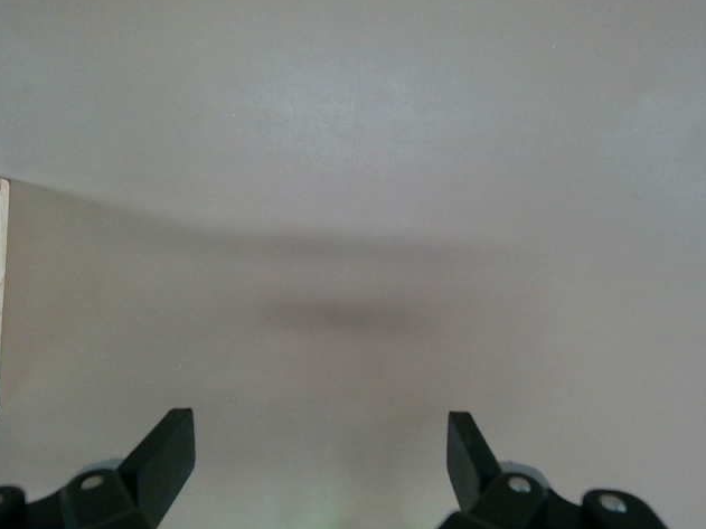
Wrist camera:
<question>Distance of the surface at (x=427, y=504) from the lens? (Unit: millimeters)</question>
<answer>677 mm from the camera.</answer>
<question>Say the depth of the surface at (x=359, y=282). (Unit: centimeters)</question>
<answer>Around 57.3 cm.</answer>
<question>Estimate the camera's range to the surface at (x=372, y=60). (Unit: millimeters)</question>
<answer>I'd say 505 mm.</answer>
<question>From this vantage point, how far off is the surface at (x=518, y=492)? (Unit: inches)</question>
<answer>Estimated at 3.8 in.</answer>
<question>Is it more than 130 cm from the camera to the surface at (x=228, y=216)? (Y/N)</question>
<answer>N</answer>
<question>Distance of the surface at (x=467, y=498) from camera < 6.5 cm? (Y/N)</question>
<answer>N</answer>
